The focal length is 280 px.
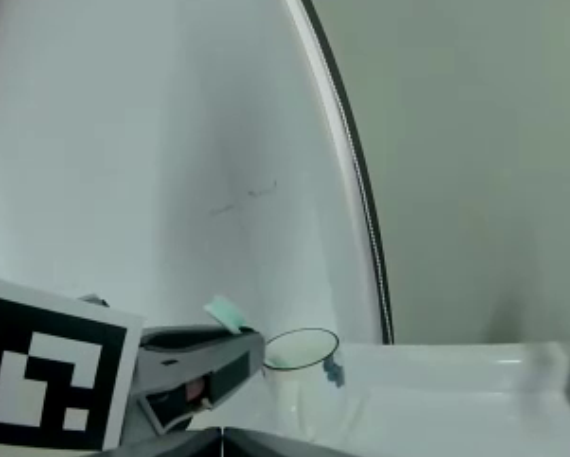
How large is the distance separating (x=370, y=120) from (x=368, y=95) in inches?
1.46

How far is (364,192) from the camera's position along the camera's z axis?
44.5cm

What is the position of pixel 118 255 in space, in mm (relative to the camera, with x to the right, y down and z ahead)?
(-337, 45, 517)

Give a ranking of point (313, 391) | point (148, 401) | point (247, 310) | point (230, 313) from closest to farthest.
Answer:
point (148, 401) < point (230, 313) < point (313, 391) < point (247, 310)

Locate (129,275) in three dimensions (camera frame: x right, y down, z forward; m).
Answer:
(-0.308, 0.087, 0.509)

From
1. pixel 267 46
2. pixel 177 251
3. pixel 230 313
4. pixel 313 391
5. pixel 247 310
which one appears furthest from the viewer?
pixel 177 251

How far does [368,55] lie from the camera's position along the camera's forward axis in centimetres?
41.6

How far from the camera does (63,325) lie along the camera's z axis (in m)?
0.075

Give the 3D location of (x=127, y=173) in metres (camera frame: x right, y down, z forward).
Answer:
(-0.273, -0.108, 0.463)

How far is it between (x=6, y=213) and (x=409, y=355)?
163.8 centimetres

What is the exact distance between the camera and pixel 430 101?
0.389 metres

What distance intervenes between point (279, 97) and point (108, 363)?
0.305 m

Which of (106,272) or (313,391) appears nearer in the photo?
(313,391)

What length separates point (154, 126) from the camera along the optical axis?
0.412 m

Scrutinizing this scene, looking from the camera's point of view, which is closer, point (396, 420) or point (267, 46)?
point (396, 420)

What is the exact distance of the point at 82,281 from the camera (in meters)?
0.635

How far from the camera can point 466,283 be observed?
39.1 centimetres

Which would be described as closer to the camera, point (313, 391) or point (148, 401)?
point (148, 401)

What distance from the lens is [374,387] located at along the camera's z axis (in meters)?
0.265

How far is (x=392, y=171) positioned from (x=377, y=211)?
61 mm

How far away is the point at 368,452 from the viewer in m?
0.199

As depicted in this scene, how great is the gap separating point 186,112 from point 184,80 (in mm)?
46

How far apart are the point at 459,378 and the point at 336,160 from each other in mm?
290
